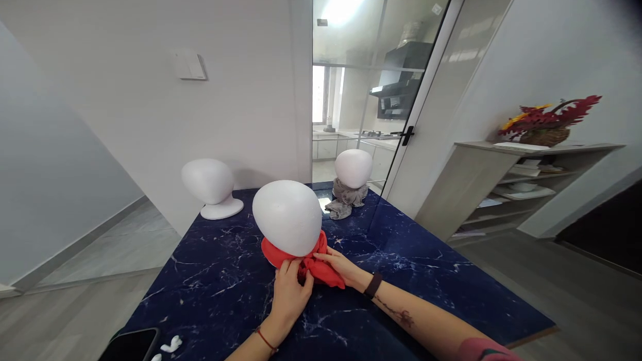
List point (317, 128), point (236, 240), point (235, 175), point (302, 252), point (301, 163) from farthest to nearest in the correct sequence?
point (317, 128), point (301, 163), point (235, 175), point (236, 240), point (302, 252)

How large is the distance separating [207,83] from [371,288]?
0.911 meters

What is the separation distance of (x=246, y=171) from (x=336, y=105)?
3046 mm

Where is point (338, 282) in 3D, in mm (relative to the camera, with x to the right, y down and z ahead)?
(38, 294, 344)

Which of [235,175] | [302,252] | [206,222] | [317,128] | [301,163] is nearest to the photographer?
[302,252]

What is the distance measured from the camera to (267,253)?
38.5 centimetres

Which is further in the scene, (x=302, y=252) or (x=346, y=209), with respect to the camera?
(x=346, y=209)

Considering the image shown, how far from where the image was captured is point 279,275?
0.315 metres

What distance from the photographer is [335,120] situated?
309.6 cm

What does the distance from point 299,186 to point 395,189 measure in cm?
133.1

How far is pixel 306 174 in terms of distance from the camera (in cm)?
89.4

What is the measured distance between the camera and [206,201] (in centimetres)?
53.5

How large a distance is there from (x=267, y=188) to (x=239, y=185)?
50.5 centimetres

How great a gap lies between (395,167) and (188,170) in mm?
1400

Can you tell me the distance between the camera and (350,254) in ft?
1.513

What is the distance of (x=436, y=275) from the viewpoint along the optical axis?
0.424 metres

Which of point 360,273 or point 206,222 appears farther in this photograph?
point 206,222

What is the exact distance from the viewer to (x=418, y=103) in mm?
1086

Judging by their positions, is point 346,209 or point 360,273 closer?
point 360,273

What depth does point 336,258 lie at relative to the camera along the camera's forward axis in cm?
36.7

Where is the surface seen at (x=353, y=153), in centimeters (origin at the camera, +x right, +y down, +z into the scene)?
(13.2, -14.8, 68.5)

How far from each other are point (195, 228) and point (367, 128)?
286.4 centimetres

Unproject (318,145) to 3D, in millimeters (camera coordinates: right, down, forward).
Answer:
(-48, -931, 3232)
